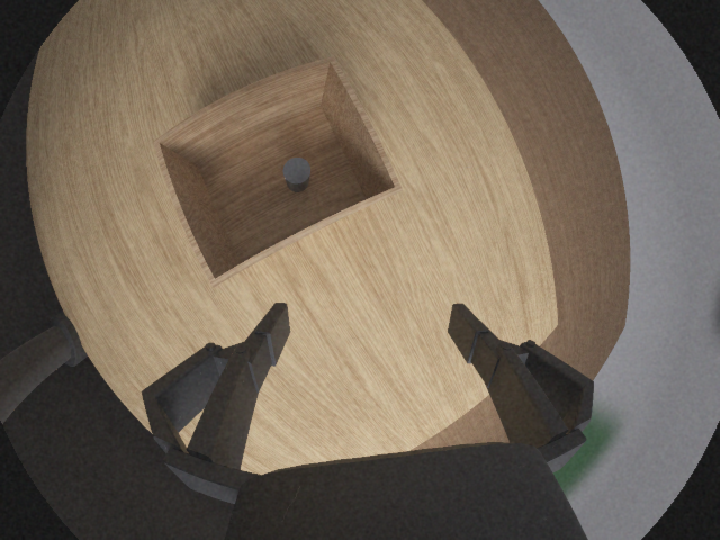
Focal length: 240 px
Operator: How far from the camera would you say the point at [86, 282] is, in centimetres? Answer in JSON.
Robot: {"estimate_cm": 18.3}
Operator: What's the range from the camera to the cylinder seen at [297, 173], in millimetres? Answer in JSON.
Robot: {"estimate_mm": 192}
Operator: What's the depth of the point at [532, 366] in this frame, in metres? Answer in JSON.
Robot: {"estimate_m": 0.082}
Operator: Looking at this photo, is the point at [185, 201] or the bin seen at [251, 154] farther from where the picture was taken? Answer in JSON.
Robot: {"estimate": "bin seen at [251, 154]"}
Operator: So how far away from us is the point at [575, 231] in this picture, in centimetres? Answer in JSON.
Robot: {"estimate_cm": 167.4}
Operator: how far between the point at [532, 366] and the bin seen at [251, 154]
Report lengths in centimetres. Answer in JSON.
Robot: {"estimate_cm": 29.0}
